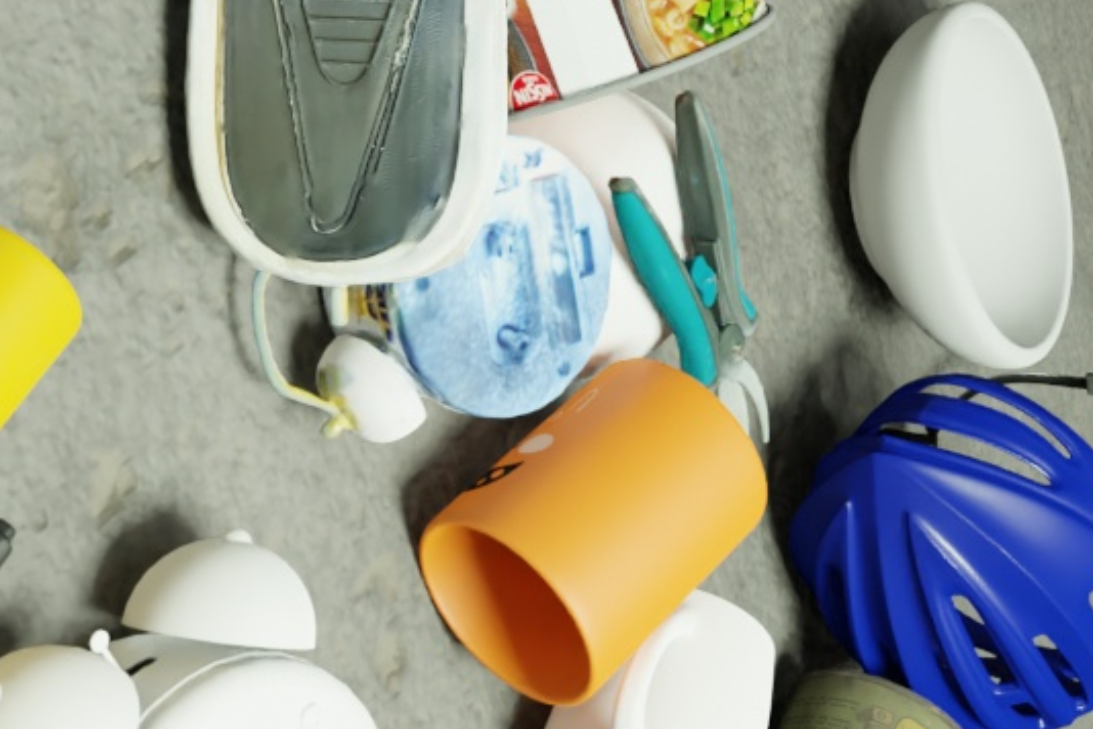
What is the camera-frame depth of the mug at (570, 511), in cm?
65.6
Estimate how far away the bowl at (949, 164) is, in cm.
91.0
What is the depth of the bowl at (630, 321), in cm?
68.7
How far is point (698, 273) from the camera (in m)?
0.66
